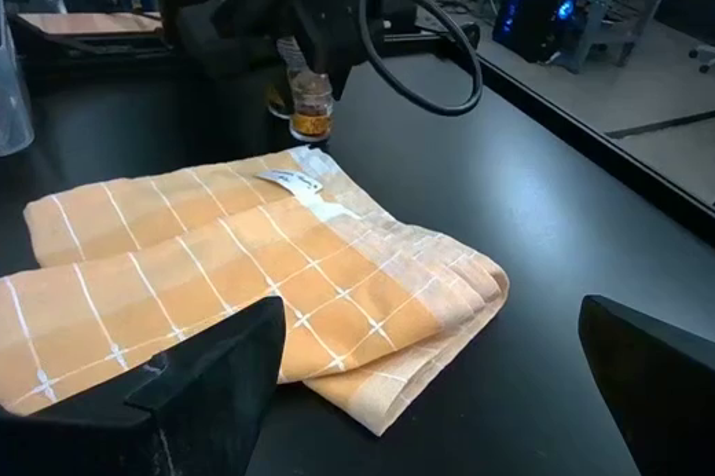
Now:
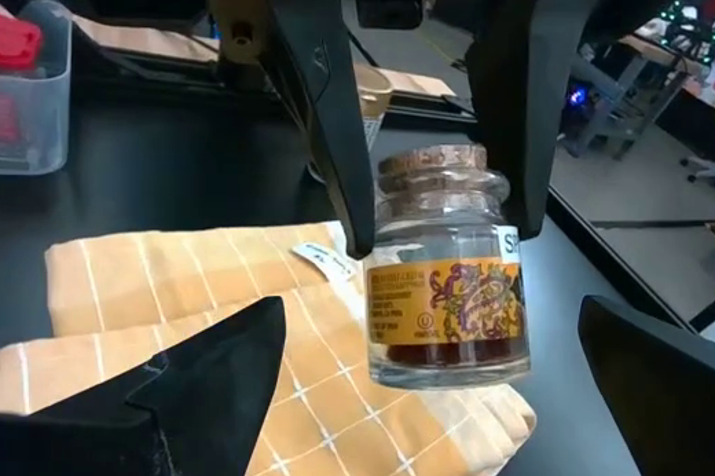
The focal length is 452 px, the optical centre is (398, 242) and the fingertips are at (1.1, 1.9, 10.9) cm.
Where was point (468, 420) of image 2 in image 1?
[433, 281]
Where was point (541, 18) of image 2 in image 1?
out of view
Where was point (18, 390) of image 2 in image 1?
[13, 312]
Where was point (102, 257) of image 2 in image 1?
[75, 207]
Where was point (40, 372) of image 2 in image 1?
[29, 296]
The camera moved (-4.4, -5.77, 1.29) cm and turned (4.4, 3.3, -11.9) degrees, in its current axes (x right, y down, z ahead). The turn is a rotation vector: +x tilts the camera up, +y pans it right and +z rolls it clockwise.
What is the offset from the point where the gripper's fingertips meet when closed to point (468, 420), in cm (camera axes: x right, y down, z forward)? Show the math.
In image 1: (433, 281)
Lens distortion: small
Corrected for the turn = (433, 281) rotated by (-4.4, -3.3, 11.9) degrees = (395, 320)
Disparity in y = 320 - 420 = -100 px
Pixels from centre = 320 - 242 = 78 px
Depth = (focal length · move down - pixels from centre · move ahead) / disparity = (452 · (-5.77) - 78 · 1.29) / (-100) = (-2608.04 - 100.62) / (-100) = -2708.66 / (-100) = 27.1 cm
Right of the camera = (x - centre x) · depth / focal length = (468 - 398) · 27.1 / 452 = 4.2 cm
Down from the camera = (y - centre y) · depth / focal length = (420 - 242) · 27.1 / 452 = 10.7 cm
Offset = (right, down, depth) - fingertips = (4.2, 10.7, 27.1) - (1.1, 1.9, 10.9) = (3.1, 8.8, 16.2) cm
If I closed now, would that point be between the fingertips? no
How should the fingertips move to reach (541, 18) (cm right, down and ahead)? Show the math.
In image 1: out of view, so can't triangulate
Depth ≈ 11.5 cm
Right of the camera = (x - centre x) · depth / focal length = (541 - 398) · 11.5 / 452 = 3.6 cm
Down from the camera = (y - centre y) · depth / focal length = (18 - 242) · 11.5 / 452 = -5.7 cm
Offset = (right, down, depth) - fingertips = (3.6, -5.7, 11.5) - (1.1, 1.9, 10.9) = (2.5, -7.6, 0.6) cm
If I closed now, would that point be between the fingertips? no
